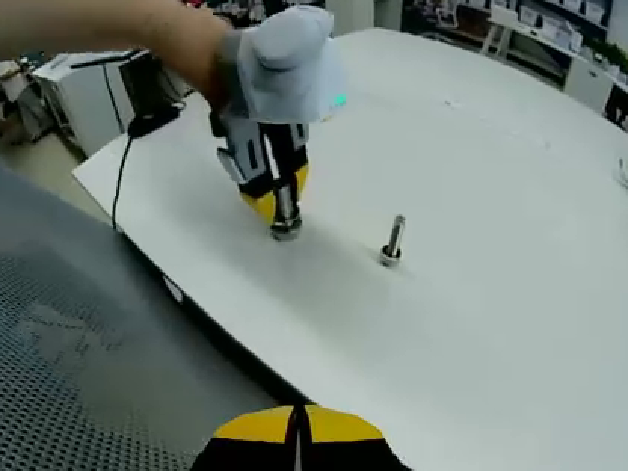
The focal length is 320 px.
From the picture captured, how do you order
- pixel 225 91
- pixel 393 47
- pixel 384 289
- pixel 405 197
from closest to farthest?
pixel 225 91
pixel 384 289
pixel 405 197
pixel 393 47

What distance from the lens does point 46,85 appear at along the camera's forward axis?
1.64 metres

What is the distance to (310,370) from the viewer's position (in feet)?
0.81

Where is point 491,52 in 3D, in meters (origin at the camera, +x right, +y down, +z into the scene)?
(2.564, -2.653, 3.476)

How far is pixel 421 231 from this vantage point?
349 millimetres

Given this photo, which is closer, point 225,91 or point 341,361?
point 225,91

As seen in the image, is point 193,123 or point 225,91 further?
point 193,123

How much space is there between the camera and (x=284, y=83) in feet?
0.56

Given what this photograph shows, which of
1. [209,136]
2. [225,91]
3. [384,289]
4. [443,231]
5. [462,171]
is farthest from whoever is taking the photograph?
[209,136]

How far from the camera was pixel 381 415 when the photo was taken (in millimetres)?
219

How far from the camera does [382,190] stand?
0.40 metres

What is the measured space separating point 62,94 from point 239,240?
1993 mm

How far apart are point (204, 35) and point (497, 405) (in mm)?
380

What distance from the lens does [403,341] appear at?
0.862ft

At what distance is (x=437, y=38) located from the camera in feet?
11.69

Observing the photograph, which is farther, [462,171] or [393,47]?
[393,47]

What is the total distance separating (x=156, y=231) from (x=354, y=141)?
314mm

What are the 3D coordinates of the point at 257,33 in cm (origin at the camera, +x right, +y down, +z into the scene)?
(-3.0, -11.9, 15.8)

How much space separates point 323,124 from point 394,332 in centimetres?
36.8

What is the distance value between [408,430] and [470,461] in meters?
0.06

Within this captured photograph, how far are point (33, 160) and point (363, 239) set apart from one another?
3.49 metres

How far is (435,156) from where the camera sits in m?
0.45

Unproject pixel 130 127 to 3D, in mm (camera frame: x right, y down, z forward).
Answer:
(-354, -224, 530)
